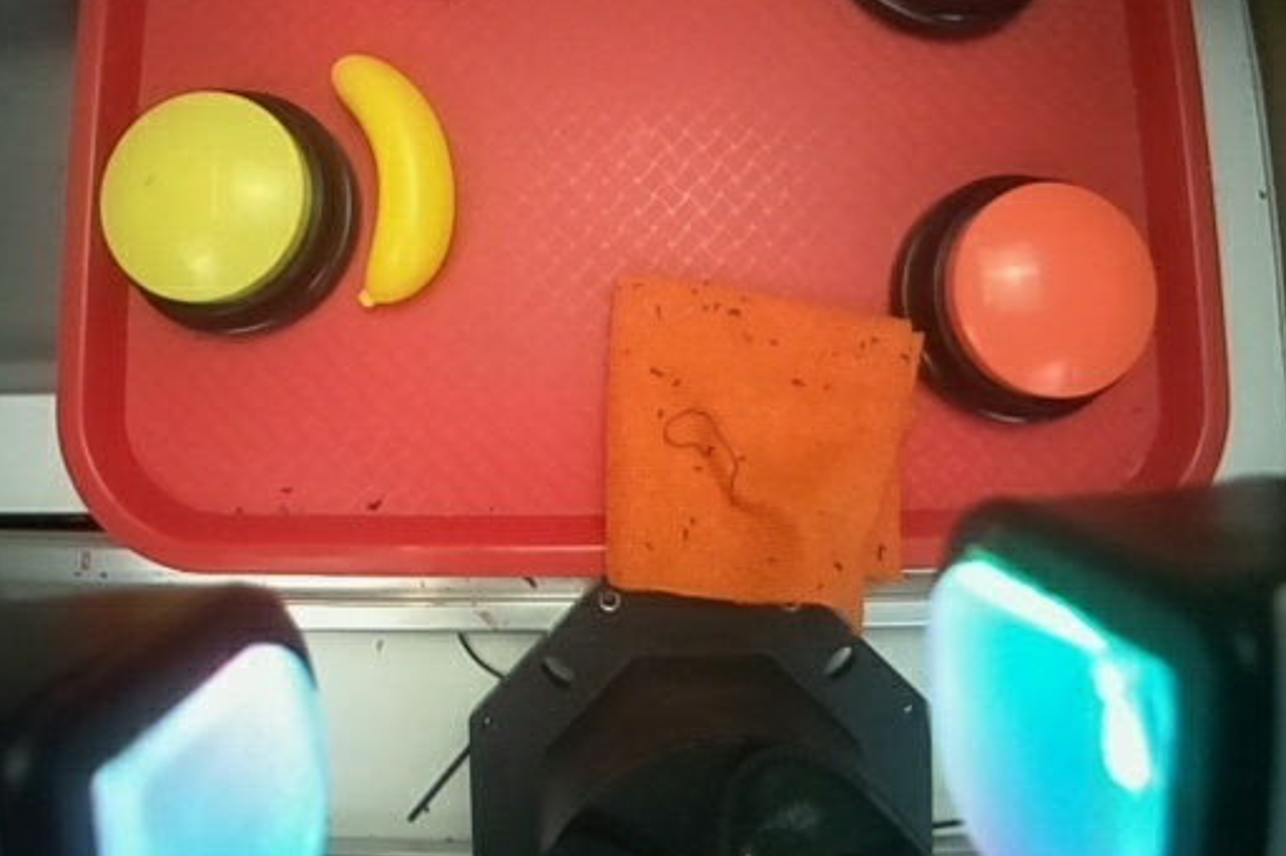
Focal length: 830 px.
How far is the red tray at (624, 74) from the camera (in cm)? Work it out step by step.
Real size ≈ 41.2 cm
Edges: (71, 165), (1206, 165)
Size in pixels = 1206 − 71 = 1135 px
Distance = focal length × real size / size in pixels = 830 × 41.2 / 1135 = 30.1 cm
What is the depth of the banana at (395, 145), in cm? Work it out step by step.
Real size ≈ 8.1 cm
Edges: (385, 64), (414, 295)
Size in pixels = √((414 − 385)² + (295 − 64)²) = 233 px
Distance = focal length × real size / size in pixels = 830 × 8.1 / 233 = 28.9 cm
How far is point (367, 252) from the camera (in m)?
0.30
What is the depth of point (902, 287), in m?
0.29
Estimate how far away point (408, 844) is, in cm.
29.0
